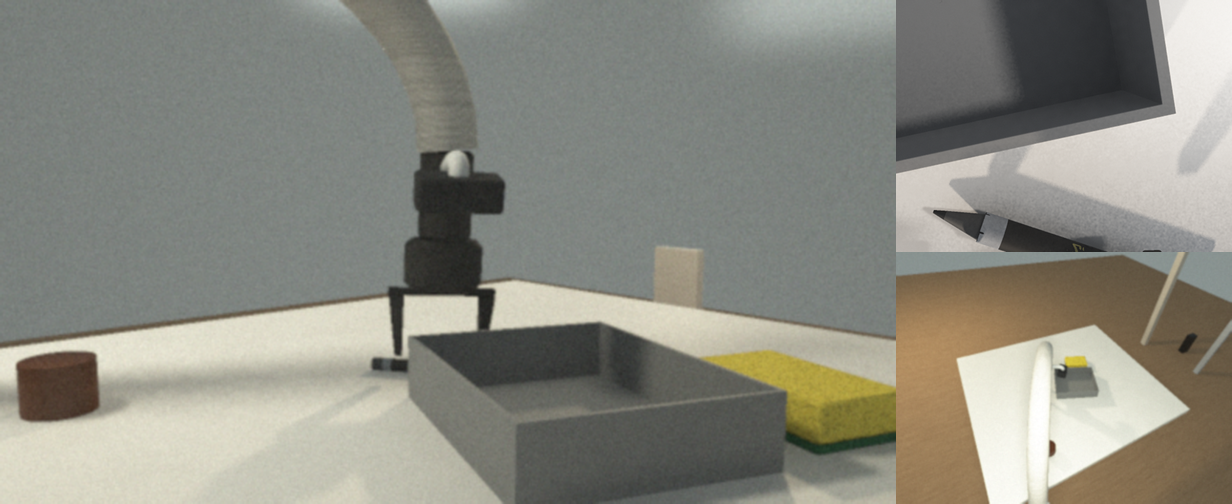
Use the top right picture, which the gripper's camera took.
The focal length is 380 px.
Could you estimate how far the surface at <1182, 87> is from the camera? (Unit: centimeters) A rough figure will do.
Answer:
About 14 cm.
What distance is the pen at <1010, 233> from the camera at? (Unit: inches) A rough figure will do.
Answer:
The camera is 5 in from the pen at <1010, 233>.
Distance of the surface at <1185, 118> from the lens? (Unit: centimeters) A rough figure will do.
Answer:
Depth: 14 cm.
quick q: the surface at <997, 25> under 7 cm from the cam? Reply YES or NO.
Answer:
NO
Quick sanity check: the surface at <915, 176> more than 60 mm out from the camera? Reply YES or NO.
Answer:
YES
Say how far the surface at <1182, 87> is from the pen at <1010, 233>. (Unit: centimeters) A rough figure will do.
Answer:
8 cm
